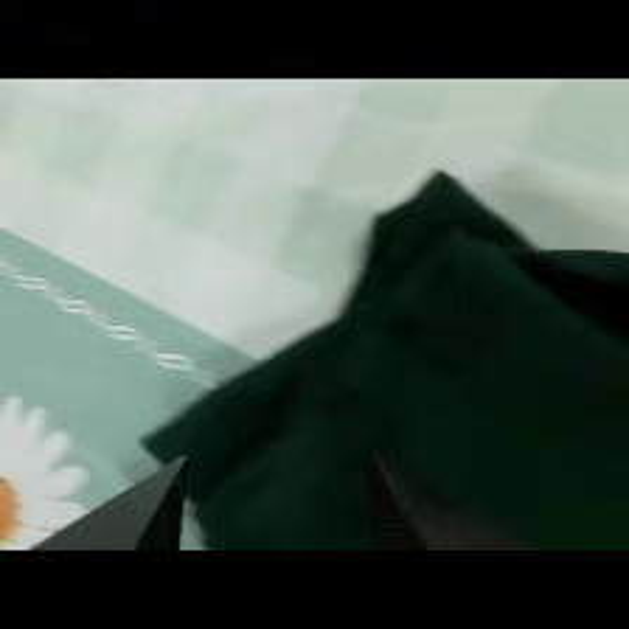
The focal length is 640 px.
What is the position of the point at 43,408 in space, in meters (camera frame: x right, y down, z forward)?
(-0.114, 0.030, 0.321)

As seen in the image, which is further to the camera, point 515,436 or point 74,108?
point 74,108

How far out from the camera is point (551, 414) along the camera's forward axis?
0.731ft

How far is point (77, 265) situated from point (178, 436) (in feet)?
0.350

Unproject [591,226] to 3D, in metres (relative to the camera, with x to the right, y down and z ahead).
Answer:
(0.112, -0.044, 0.228)

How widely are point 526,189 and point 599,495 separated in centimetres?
11.1

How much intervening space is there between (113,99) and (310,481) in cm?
21.5

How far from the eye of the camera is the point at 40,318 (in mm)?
329

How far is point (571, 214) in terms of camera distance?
231mm

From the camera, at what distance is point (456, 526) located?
14.3cm

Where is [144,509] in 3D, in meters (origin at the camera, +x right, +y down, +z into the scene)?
(-0.030, 0.038, 0.151)

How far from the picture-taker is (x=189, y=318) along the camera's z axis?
0.292m

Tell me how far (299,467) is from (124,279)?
0.126m

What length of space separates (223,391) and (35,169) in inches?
6.63

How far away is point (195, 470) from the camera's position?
10.90 inches

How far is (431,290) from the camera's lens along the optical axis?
244 millimetres

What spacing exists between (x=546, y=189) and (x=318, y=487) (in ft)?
0.461

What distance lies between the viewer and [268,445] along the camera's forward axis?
268 mm

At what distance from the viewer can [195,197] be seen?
298 millimetres

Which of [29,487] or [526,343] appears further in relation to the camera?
[29,487]
